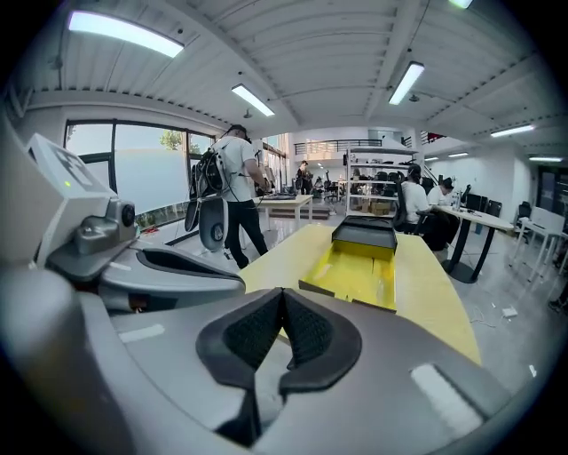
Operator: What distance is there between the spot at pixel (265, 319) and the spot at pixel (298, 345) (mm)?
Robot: 34
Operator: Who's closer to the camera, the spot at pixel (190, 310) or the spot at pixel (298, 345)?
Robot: spot at pixel (190, 310)
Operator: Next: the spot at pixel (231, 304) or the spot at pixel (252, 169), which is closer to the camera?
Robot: spot at pixel (231, 304)
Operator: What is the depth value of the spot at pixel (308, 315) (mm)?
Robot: 74
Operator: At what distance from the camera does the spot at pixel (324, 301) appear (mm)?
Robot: 82
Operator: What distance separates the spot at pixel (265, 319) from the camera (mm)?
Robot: 82
